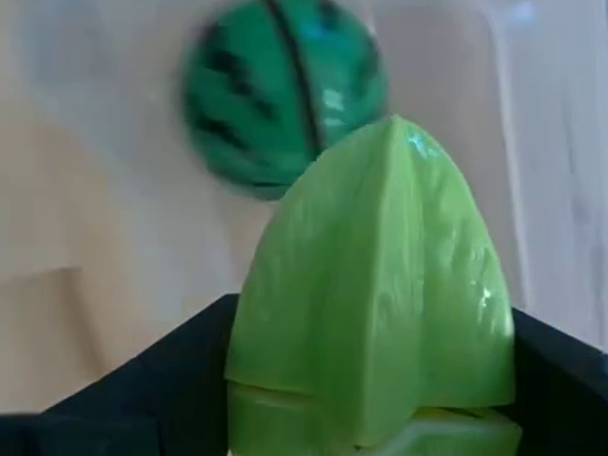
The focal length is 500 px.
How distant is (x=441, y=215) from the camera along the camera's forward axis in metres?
0.081

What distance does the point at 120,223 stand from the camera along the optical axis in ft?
0.675

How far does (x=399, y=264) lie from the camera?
7.7 centimetres

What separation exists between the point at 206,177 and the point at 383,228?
0.134 meters

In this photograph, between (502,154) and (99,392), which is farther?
(502,154)

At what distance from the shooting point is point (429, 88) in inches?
7.29

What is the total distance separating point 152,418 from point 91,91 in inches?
6.61

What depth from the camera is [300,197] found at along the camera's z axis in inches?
3.39

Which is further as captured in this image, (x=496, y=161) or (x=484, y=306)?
(x=496, y=161)

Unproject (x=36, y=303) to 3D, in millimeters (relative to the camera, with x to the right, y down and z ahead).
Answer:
(-116, 33, 217)

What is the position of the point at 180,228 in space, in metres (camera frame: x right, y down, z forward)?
(-0.050, 0.000, 0.205)

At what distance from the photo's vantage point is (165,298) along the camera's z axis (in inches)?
8.37

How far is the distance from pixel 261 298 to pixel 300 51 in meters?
0.089

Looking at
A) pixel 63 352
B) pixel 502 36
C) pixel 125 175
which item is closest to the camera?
pixel 502 36

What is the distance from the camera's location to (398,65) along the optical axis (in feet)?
0.604

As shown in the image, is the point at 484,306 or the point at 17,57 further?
the point at 17,57

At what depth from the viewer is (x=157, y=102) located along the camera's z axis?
193 millimetres

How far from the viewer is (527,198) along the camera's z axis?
0.192m

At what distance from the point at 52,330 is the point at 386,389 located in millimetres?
190

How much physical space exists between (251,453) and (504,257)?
14.8cm

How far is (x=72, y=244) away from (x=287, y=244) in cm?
15.6

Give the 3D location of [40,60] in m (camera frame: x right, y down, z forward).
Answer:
(-0.101, -0.064, 0.192)

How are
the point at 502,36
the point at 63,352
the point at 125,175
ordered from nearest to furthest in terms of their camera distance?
the point at 502,36 → the point at 125,175 → the point at 63,352
